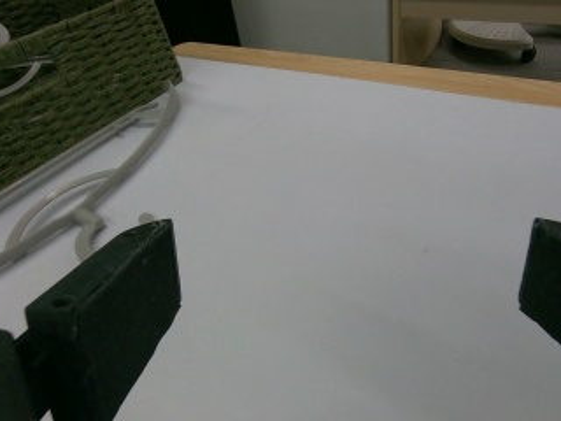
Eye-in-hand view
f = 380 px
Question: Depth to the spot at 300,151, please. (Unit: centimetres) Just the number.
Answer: 37.1

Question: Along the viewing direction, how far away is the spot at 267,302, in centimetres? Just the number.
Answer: 25.5

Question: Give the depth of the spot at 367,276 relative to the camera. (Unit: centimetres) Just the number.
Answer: 25.3

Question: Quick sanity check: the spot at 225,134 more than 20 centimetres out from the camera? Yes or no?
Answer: yes

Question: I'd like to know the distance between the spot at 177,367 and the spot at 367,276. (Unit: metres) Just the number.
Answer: 0.132

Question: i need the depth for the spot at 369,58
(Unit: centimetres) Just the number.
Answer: 149.6

